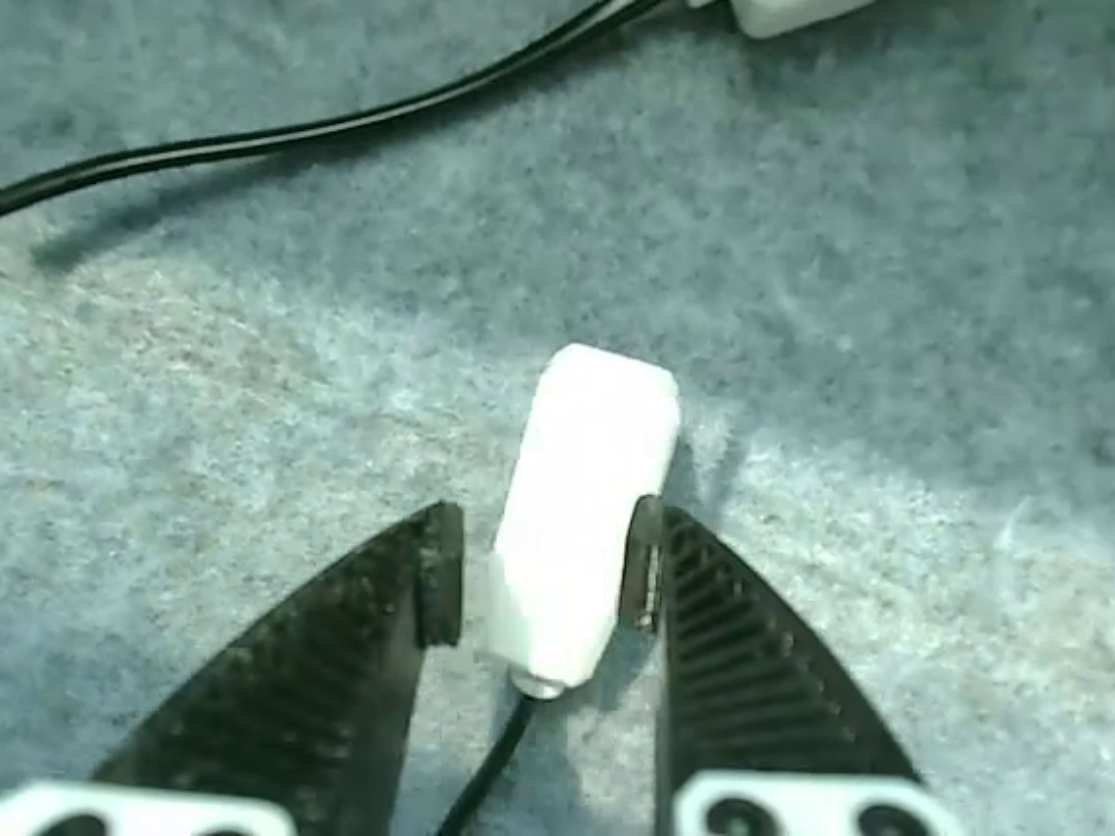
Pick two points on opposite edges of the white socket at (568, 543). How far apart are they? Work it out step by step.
True span ≈ 5.5 cm
Opposite edges: (524, 691), (624, 357)
Span in the image = √((624 − 524)² + (691 − 357)²) = 349 px
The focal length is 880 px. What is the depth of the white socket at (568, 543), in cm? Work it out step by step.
Distance from the camera = focal length × true span ÷ span in the image = 880 × 5.5 ÷ 349 = 13.9 cm
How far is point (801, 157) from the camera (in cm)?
15.3
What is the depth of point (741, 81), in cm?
15.3
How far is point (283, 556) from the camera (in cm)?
16.2
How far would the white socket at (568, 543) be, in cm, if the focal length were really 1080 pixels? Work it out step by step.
Distance from the camera = focal length × true span ÷ span in the image = 1080 × 5.5 ÷ 349 = 17.0 cm
